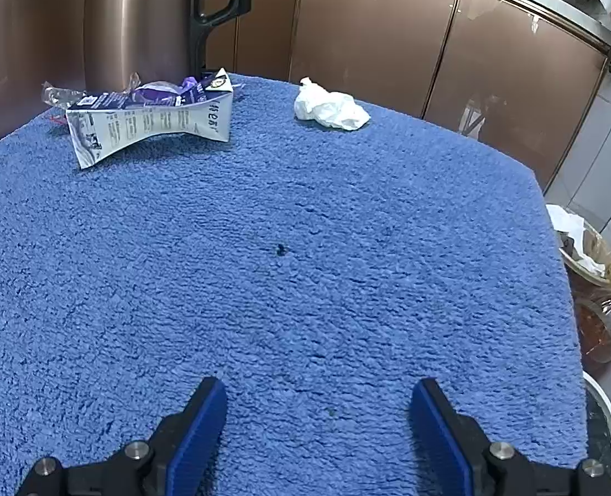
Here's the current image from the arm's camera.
camera to the spot at pixel column 512, row 159 distance pls
Tell me briefly.

332 millimeters from the camera.

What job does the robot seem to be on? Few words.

Probably clearing trash off the surface

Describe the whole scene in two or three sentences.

A two-fingered gripper reaches over a surface covered in blue terry fabric. A crushed carton with wrappers in it and a crumpled white tissue lie toward the far side, near a metallic container with a black handle. Brown metallic cabinet panels are behind, and there are bins or containers at the right edge.

Say the depth of the point located at column 606, row 314. Tell me briefly.

467 millimeters or so.

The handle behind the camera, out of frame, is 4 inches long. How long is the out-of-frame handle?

The out-of-frame handle is 4 inches long.

Find the depth of the blue towel-covered table located at column 158, row 281. Tell me briefly.

Somewhere near 152 millimeters.

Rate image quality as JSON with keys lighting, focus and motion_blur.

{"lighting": "adequate, fairly even", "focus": "mostly sharp, slightly soft", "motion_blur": "none obvious"}

Which is closest to the camera between the spot at pixel column 76, row 379 and the spot at pixel column 535, row 70? Answer in a sentence.

The nearer one is the spot at pixel column 76, row 379.

